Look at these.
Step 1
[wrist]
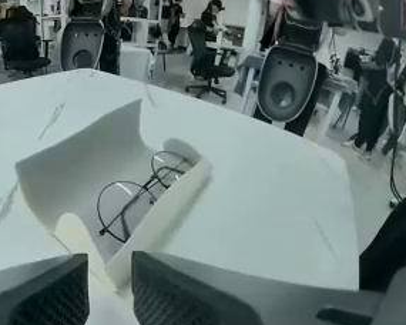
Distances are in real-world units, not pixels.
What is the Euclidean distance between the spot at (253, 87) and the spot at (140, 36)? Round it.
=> around 3.0 m
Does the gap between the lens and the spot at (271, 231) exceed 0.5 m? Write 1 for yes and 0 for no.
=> 0
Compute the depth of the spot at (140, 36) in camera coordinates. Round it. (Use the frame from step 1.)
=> around 3.7 m
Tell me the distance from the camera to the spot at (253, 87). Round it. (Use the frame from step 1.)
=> around 1.9 m
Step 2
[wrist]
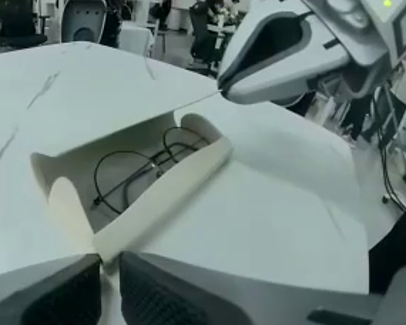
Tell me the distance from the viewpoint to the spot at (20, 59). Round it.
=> around 0.3 m
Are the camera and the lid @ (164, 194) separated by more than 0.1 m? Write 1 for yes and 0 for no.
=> 1
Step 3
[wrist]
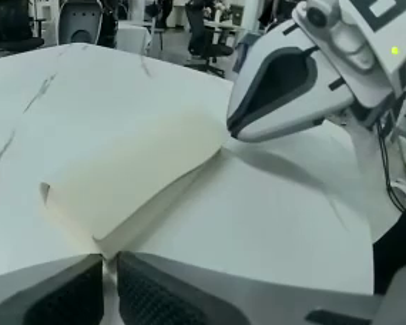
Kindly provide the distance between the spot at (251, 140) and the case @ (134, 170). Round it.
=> around 0.1 m
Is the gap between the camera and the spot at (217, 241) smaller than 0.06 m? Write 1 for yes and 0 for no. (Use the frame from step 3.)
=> 0
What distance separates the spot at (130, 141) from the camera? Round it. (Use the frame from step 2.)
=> around 0.2 m
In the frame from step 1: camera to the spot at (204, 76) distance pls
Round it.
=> around 3.1 m
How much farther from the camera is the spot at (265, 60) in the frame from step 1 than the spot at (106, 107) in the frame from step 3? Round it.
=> 1.1 m
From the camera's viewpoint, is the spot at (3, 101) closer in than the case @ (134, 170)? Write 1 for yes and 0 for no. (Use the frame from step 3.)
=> 0
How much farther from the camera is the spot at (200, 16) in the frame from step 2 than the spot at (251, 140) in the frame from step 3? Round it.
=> 2.6 m
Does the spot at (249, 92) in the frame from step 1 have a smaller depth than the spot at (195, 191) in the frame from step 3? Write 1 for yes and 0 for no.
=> 0
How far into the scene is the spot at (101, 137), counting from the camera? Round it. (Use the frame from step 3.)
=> around 0.2 m
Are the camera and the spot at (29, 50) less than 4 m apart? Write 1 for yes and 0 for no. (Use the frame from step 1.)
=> 1
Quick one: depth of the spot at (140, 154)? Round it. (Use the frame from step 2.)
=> around 0.2 m
